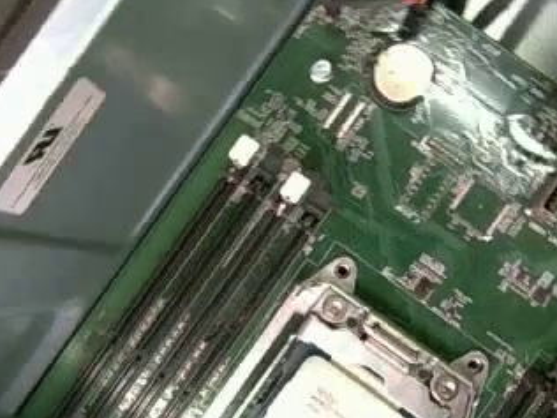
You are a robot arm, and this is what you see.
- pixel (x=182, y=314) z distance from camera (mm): 239
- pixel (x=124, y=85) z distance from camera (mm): 150
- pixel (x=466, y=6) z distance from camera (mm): 263
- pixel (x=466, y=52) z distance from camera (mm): 247
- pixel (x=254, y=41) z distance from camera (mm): 225
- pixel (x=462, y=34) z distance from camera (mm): 248
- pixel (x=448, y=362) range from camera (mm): 237
